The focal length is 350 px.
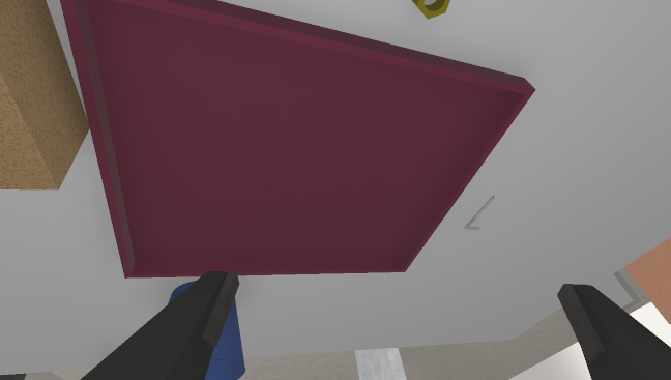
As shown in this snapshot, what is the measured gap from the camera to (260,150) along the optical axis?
272 mm

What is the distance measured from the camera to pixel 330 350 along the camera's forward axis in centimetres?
61.5

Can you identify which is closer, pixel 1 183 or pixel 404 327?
pixel 1 183

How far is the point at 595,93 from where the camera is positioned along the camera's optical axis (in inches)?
11.04

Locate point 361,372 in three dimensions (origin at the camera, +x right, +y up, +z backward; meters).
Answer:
(0.191, -1.245, -2.432)

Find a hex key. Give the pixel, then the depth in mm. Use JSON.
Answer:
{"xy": [476, 215], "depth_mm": 383}

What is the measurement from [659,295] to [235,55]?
7.610ft

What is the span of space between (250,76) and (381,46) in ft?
0.277

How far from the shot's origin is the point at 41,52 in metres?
0.186

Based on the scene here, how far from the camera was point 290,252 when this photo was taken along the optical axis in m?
0.375

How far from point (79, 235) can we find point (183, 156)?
0.127 metres

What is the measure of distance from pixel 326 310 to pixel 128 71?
38.1cm

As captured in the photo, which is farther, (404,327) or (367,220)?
(404,327)

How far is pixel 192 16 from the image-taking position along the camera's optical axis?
185 millimetres

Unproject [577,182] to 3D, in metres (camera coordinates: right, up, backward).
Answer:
(0.271, 0.008, -0.371)

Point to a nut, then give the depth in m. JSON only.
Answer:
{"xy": [439, 2], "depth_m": 0.205}

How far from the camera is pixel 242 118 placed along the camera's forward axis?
0.818 ft

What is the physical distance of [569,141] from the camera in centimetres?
31.9

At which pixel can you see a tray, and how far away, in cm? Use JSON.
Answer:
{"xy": [269, 134], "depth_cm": 26.2}

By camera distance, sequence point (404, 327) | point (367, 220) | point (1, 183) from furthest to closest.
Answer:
point (404, 327) → point (367, 220) → point (1, 183)
